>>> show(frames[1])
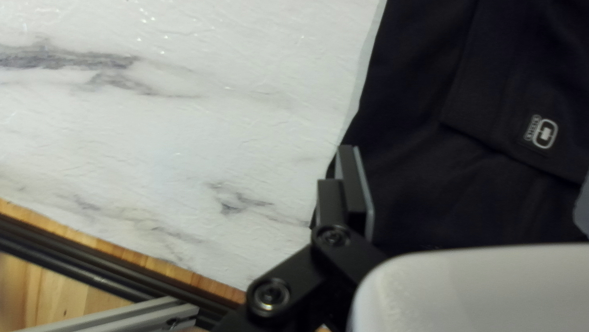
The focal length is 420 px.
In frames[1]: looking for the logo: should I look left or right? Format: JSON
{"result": "right"}
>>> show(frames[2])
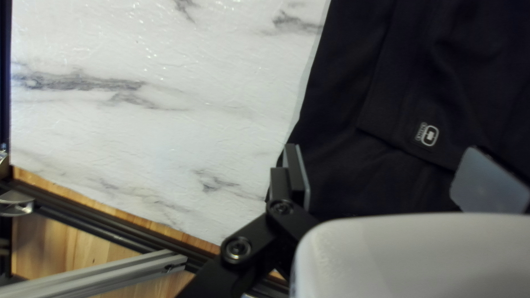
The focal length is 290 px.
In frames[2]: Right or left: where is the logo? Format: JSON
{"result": "right"}
